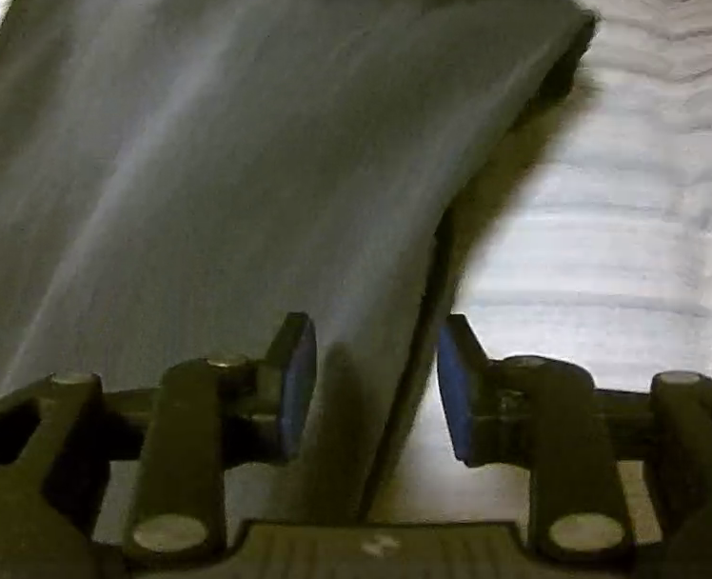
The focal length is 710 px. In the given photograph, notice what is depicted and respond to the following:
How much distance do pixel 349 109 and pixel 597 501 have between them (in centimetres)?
14.9

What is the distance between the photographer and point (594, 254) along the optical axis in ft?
0.703

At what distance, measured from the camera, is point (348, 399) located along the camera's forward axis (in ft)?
0.622

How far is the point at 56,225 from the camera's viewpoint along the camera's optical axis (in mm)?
219

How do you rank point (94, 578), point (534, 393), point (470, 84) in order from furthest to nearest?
point (470, 84) > point (534, 393) > point (94, 578)

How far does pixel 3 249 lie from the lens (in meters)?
0.220

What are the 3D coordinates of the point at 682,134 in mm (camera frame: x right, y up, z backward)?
(112, 50, -222)

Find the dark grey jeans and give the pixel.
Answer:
(289,7)

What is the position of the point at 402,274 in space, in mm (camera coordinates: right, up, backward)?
(12, 4, -187)

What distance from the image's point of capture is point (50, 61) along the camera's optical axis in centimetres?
23.6

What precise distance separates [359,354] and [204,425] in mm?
98

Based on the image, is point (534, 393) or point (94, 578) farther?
point (534, 393)

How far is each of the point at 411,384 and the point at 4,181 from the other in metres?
0.154

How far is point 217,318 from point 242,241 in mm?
23

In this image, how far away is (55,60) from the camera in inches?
9.29

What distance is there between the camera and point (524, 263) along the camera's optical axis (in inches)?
8.45

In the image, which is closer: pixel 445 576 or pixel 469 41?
pixel 445 576

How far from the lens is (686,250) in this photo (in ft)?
0.699
